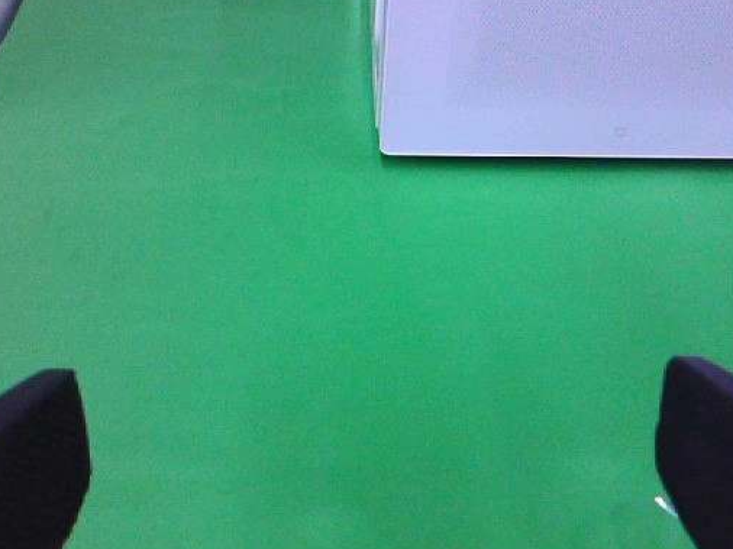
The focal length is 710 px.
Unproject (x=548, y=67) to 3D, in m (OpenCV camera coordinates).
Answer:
(0.115, -0.131, 0.446)

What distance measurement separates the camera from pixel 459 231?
472 millimetres

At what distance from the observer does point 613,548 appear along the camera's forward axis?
34.8 cm

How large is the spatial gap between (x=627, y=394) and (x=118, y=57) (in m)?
0.472

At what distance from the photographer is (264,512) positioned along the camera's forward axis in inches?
14.21

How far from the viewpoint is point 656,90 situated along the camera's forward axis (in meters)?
0.460

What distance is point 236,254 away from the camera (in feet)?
1.512

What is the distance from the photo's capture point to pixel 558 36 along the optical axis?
0.430 metres

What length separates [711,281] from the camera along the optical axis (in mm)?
445

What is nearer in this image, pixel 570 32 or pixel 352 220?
pixel 570 32

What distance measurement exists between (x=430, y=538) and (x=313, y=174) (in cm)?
25.9

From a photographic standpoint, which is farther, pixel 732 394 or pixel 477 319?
pixel 477 319

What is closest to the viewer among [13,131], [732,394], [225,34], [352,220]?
[732,394]

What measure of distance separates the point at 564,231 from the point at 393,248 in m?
0.114

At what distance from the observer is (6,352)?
417mm

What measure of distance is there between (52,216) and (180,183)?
0.279 ft

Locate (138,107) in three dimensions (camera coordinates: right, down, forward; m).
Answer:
(-0.177, -0.130, 0.553)

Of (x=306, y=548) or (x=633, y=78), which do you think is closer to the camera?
(x=306, y=548)

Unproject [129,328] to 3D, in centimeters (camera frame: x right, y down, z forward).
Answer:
(-14.0, 3.1, 42.8)

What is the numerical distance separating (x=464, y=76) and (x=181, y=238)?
21.1 cm

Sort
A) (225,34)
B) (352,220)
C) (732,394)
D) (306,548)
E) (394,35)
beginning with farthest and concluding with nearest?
(225,34)
(352,220)
(394,35)
(306,548)
(732,394)

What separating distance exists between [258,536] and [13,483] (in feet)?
0.890

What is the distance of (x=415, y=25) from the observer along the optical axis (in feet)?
1.372
